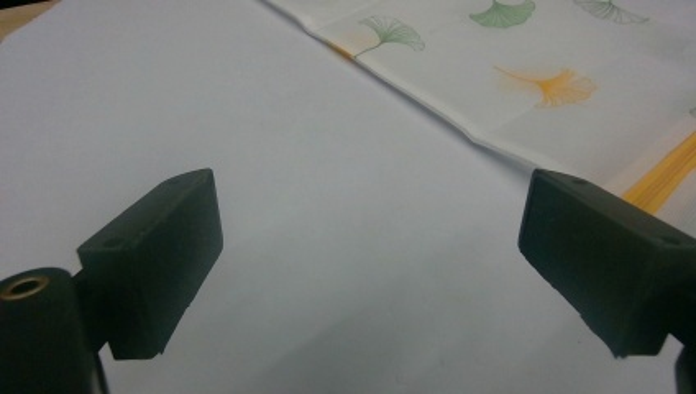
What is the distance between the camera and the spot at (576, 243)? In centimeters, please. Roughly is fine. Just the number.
8

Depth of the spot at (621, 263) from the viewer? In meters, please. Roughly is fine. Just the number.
0.07

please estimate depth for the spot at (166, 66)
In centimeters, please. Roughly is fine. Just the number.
26

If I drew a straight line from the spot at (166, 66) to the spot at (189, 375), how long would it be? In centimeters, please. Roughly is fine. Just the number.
22

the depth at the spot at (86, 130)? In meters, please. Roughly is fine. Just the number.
0.21

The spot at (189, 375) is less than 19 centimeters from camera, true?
Yes

